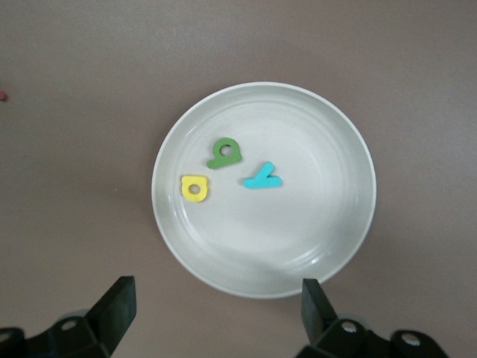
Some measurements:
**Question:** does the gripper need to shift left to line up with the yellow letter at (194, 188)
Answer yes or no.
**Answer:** yes

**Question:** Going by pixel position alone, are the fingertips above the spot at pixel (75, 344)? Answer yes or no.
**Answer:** Yes.

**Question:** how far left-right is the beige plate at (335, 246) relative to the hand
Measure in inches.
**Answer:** 4.0 inches to the right, roughly.

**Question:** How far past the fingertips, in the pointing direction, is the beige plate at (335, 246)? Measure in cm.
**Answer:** 10.7 centimeters forward.

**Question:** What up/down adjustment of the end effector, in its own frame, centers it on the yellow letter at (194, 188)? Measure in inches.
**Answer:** Move the gripper 1.5 inches up.

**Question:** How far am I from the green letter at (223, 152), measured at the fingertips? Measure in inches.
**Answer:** Roughly 5.3 inches.

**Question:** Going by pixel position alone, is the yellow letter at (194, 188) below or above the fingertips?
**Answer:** In the camera image, the yellow letter at (194, 188) is above the fingertips.

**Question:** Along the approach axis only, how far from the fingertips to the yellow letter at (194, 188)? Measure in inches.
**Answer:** Estimated 4.7 inches.

